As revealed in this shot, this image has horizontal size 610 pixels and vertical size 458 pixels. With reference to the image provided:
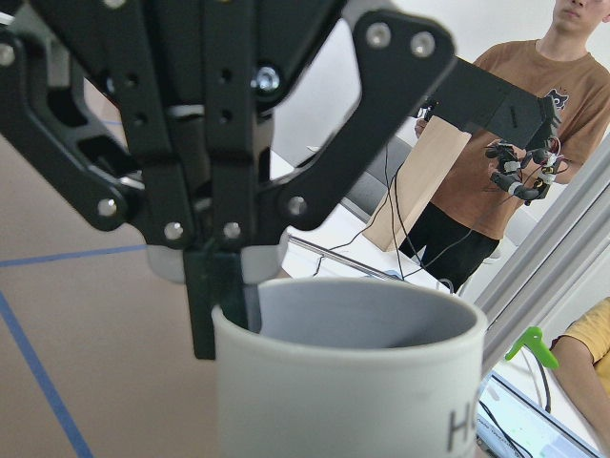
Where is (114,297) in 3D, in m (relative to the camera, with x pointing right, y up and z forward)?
(-0.224, -0.082, 0.517)

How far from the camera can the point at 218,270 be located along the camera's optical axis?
13.1 centimetres

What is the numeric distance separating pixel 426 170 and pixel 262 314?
111.5 cm

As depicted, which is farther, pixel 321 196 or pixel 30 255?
pixel 30 255

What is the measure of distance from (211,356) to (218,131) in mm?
74

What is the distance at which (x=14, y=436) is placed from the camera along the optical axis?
0.34m

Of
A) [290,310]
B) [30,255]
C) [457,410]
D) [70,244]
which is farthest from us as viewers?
[70,244]

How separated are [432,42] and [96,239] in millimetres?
580

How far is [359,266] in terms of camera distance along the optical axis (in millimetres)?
1033

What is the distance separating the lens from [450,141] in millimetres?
1165

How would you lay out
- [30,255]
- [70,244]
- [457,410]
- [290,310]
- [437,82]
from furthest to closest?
[70,244] → [30,255] → [290,310] → [457,410] → [437,82]

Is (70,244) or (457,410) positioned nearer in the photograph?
(457,410)

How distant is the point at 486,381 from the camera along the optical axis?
87.8 cm

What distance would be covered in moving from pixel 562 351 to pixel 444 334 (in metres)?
1.19

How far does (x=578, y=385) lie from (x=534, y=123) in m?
0.63

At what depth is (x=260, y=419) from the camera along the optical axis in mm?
125

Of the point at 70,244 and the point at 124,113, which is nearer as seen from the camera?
the point at 124,113

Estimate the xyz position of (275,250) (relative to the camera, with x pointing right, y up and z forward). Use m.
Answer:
(-0.009, -0.007, 0.129)

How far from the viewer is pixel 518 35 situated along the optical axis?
2.23 metres

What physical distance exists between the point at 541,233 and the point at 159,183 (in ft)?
1.54

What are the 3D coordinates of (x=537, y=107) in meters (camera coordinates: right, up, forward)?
(0.540, 0.281, 1.031)

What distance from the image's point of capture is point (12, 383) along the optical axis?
37.7 cm

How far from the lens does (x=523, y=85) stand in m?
1.50
